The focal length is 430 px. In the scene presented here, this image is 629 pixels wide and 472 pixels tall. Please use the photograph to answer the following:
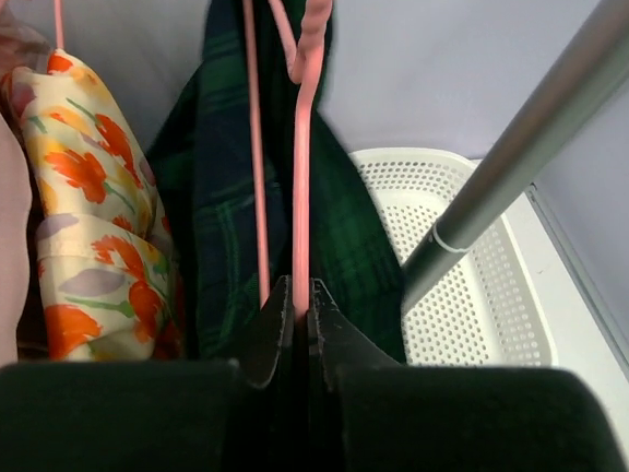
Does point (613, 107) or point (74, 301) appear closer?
point (74, 301)

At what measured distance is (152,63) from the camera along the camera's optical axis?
0.412 m

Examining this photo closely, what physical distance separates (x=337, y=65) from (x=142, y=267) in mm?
346

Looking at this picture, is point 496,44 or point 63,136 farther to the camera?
point 496,44

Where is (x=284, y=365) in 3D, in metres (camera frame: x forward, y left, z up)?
(0.078, 0.005, -0.024)

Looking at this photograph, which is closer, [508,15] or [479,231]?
[479,231]

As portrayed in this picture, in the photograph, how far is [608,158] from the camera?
644 millimetres

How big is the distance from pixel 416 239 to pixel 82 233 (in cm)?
50.1

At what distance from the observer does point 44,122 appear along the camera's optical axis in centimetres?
20.9

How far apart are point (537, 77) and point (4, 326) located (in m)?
0.652

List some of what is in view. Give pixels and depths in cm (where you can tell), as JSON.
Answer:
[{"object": "pink hanger", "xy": [300, 155]}, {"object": "skirt", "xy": [222, 187], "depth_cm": 18.7}]

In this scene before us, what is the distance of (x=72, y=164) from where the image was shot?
208mm

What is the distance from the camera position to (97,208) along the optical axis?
0.211 metres

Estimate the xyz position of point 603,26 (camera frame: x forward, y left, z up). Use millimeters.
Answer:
(108, -74, 54)

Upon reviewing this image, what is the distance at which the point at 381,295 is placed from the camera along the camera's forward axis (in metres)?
0.175

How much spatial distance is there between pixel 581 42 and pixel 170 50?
0.379 m

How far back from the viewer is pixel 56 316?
18.2 centimetres

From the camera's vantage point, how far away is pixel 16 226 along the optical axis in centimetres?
18.6
